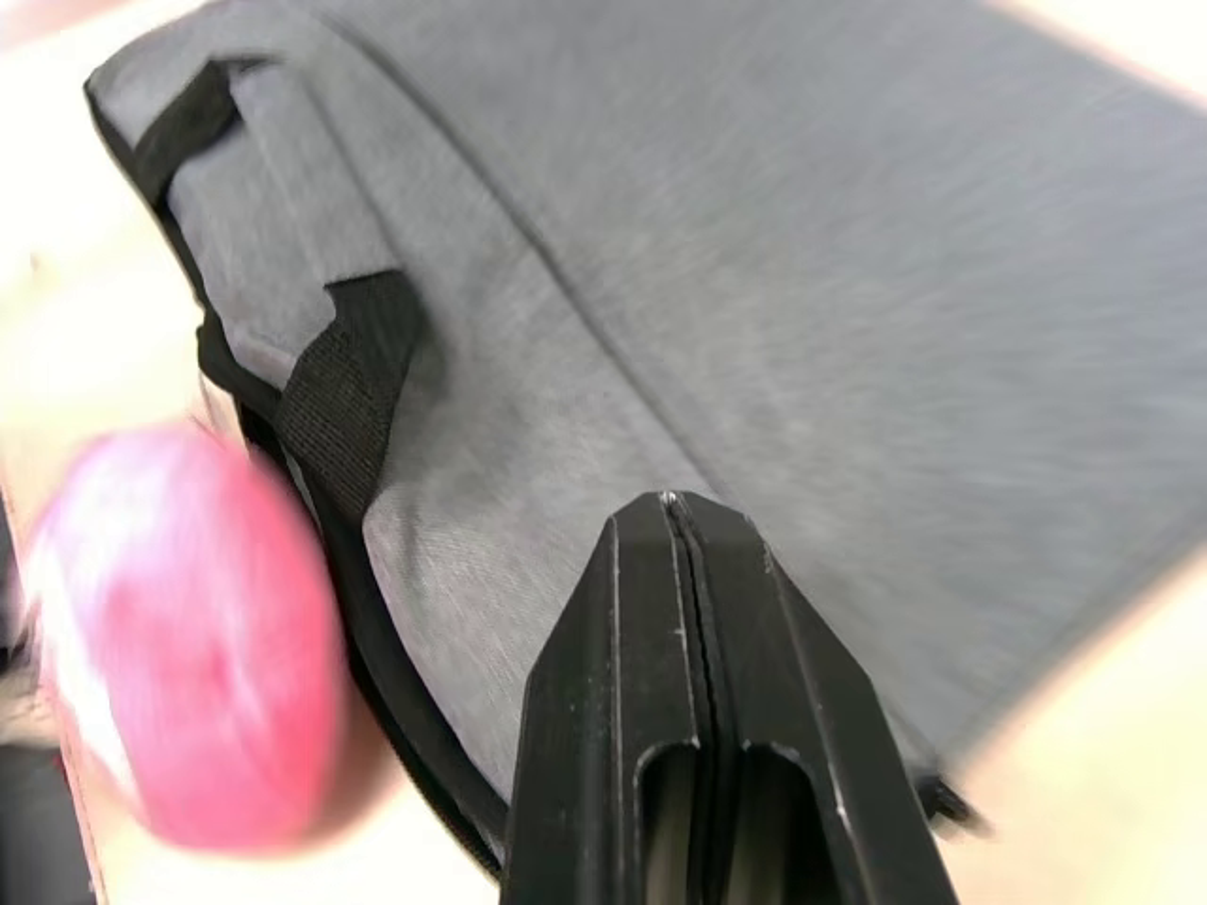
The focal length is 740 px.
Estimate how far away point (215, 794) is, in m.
0.141
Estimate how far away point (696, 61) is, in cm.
20.0
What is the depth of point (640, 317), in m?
0.170
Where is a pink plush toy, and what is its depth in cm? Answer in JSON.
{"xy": [181, 602], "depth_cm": 12.4}
